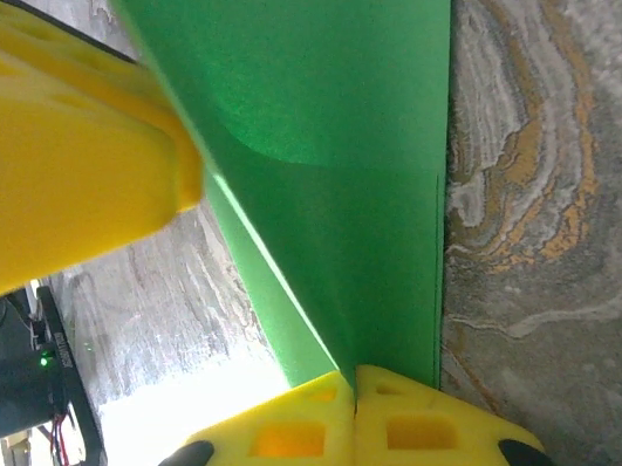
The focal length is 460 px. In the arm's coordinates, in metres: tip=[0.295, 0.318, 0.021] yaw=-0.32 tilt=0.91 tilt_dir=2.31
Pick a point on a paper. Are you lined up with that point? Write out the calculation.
Paper: at (327, 112)
Spot straight below the gripper: (377, 383)
Gap right in the picture ≈ -0.001 m
Gap up in the picture ≈ 0.057 m
Picture right, in the arm's axes = (cos(yaw), sin(yaw)) = (cos(-0.32), sin(-0.32)) = (0.949, -0.315)
Picture up, in the arm's axes = (-sin(yaw), cos(yaw)) = (0.315, 0.949)
Move = gap right × picture right + gap up × picture up = -0.001 × (0.949, -0.315) + 0.057 × (0.315, 0.949) = (0.017, 0.054) m
Goal = tip + move = (0.295, 0.318) + (0.017, 0.054) = (0.312, 0.372) m
Length of the move = √(0.017² + 0.054²) = 0.057 m
Lined up (within 0.02 m)? 0.057 ≥ 0.02, so no
